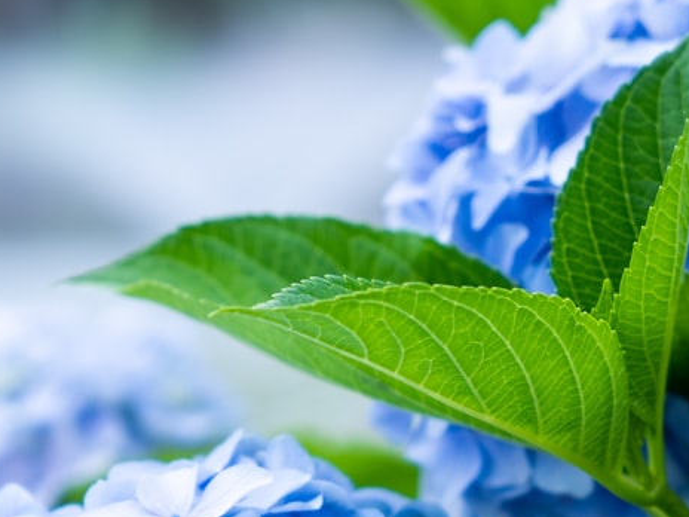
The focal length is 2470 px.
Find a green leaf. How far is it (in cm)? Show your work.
Location: (279, 260)
Endpoints: (74, 278), (505, 278)
Apparent size = 505 - 74 = 431 px
True size ~ 9.4 cm
Distance = focal length * true size / apparent size = 2470 * 9.4 / 431 = 53.9 cm
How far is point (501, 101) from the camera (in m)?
0.54
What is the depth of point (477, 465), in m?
0.54
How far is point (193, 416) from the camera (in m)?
0.75
